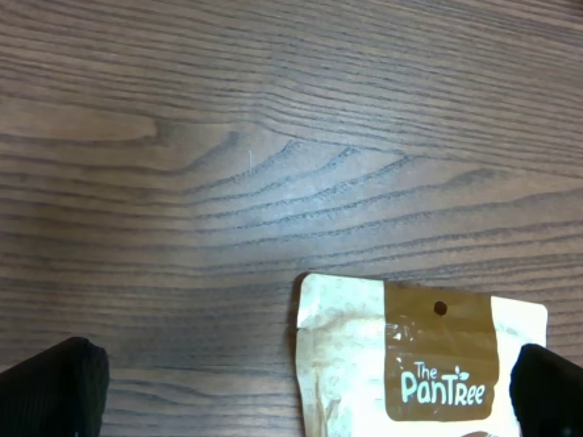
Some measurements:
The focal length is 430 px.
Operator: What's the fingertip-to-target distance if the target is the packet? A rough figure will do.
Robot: 5 inches
